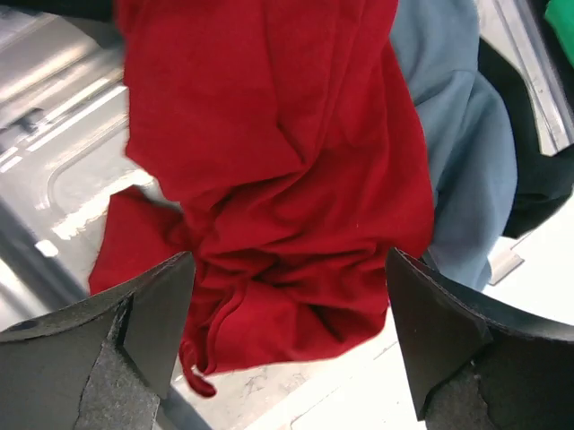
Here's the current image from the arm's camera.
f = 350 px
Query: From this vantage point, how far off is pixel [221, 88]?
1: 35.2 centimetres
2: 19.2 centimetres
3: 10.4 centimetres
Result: 2: 19.2 centimetres
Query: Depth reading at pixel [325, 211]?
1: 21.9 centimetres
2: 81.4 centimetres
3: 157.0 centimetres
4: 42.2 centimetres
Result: 1: 21.9 centimetres
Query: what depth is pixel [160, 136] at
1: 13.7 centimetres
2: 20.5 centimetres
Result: 2: 20.5 centimetres
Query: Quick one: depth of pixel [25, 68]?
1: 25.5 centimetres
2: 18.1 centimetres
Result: 1: 25.5 centimetres
